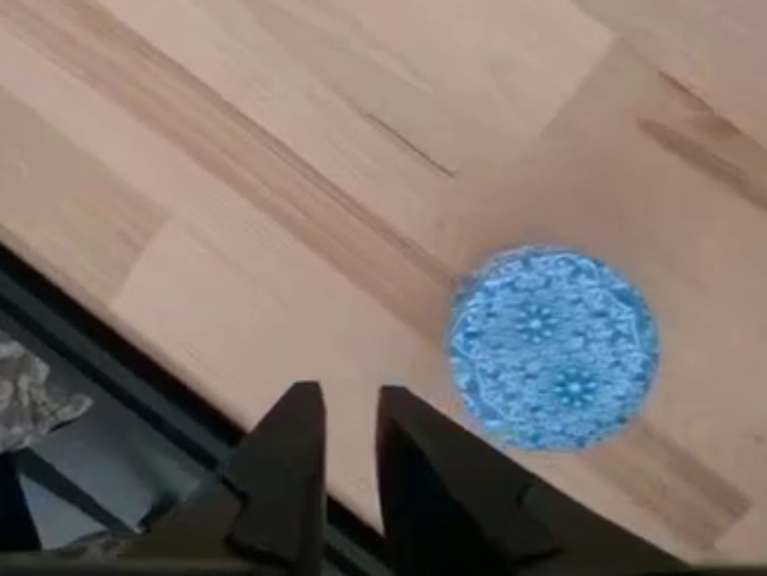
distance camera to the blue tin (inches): 8
